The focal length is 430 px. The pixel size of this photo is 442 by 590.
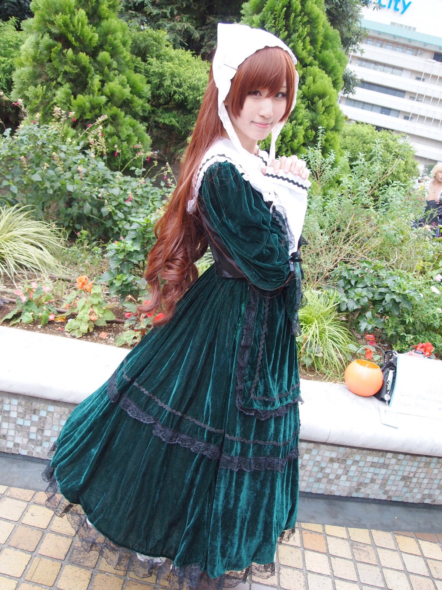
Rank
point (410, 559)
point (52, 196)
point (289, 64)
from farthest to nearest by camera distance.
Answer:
point (52, 196), point (410, 559), point (289, 64)

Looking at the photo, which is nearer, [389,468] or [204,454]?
[204,454]

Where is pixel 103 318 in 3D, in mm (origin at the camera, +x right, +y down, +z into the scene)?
(-708, 143, 2584)

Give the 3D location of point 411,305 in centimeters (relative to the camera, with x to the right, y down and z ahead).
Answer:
(117, 6, 263)

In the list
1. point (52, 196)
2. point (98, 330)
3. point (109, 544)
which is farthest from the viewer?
point (52, 196)

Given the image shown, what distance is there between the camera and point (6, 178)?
332cm

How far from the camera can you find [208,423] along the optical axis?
1.27m

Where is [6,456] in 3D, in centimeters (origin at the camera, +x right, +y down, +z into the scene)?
(-103, 78, 207)

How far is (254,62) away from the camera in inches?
44.1

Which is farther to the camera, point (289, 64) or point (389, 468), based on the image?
point (389, 468)

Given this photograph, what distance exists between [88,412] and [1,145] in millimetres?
2508

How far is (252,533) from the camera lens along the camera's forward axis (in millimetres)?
1306

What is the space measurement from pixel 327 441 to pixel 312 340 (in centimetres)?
73

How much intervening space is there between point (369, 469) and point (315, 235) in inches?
65.7

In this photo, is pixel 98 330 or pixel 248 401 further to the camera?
pixel 98 330

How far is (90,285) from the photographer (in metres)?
2.58

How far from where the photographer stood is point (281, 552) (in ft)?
6.13

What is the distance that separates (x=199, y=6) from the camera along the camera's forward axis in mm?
7336

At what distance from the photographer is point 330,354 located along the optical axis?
2.61 metres

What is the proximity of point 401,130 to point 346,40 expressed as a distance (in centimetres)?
4315

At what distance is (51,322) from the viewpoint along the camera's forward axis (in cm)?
258

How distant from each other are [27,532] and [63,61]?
373cm

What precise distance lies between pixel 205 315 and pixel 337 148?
3.48 meters
